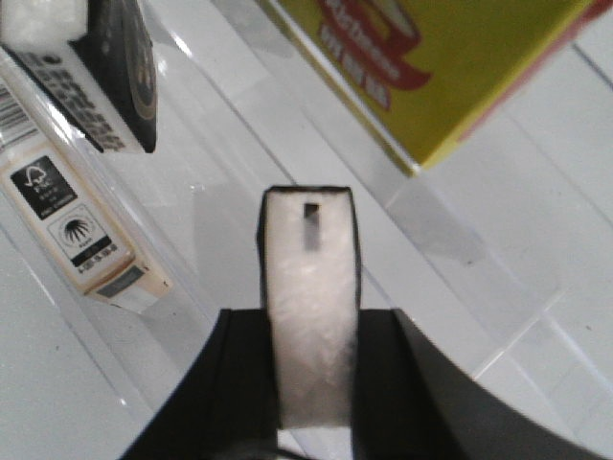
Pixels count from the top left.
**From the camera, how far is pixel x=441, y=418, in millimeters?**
About 76 mm

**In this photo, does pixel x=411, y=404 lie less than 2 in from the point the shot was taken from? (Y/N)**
N

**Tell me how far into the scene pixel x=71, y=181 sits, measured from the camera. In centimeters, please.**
About 18.0 cm

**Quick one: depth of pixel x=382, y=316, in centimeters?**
About 11.0 cm

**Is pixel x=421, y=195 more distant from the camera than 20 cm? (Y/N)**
Y

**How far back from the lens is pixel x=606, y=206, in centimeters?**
About 30.7 cm

